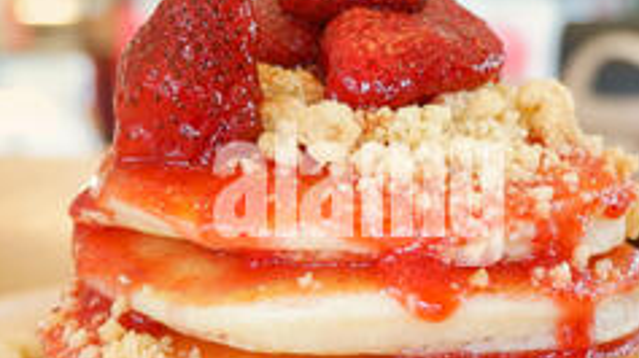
<question>What's the depth to the pancake stack seen at (x=362, y=294)? Answer in a sentence.</question>
<answer>The camera depth at the pancake stack seen at (x=362, y=294) is 28.5 centimetres.</answer>
<question>Depth of the strawberry half seen at (x=190, y=74) from the viewer? Answer in a sentence.</question>
<answer>The camera is separated from the strawberry half seen at (x=190, y=74) by 29.7 centimetres.</answer>
